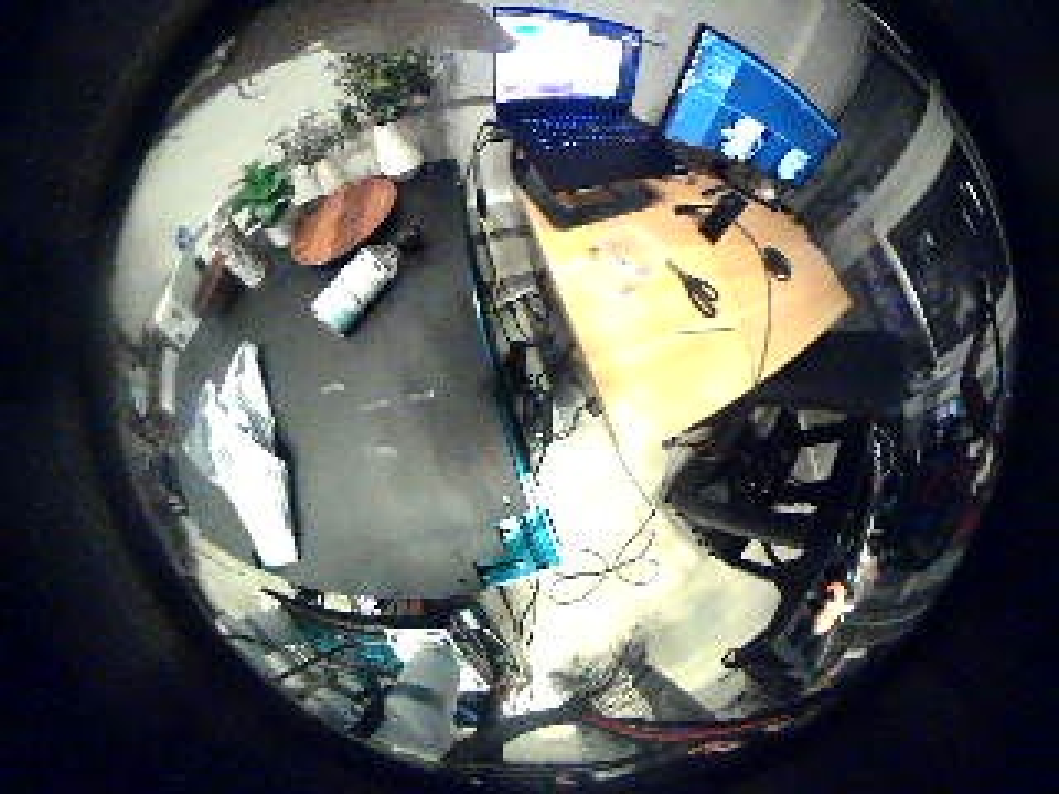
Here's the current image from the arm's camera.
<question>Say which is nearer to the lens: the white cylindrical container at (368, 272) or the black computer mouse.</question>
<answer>white cylindrical container</answer>
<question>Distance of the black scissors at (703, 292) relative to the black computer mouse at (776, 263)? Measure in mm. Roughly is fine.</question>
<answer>355</answer>
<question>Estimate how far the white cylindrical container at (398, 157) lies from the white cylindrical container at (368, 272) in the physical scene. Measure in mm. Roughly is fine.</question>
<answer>319</answer>
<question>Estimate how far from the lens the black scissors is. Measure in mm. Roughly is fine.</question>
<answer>460</answer>
